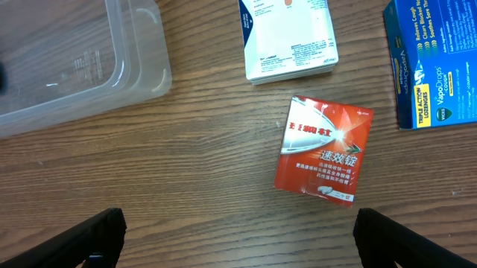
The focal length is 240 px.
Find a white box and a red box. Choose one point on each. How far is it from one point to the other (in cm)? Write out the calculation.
White box: at (287, 33), depth: about 21.0 cm
Red box: at (323, 152), depth: about 21.0 cm
Gap across the image: about 10.8 cm
Depth gap = 21.0 - 21.0 = 0.0 cm
Total distance = sqrt(gap across the image^2 + depth gap^2) = sqrt(10.8^2 + 0.0^2) = 10.8 cm
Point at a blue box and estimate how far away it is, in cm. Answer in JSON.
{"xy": [431, 63], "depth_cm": 18.8}
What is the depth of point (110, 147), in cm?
30.0
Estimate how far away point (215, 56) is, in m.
0.26
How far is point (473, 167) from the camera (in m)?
0.21
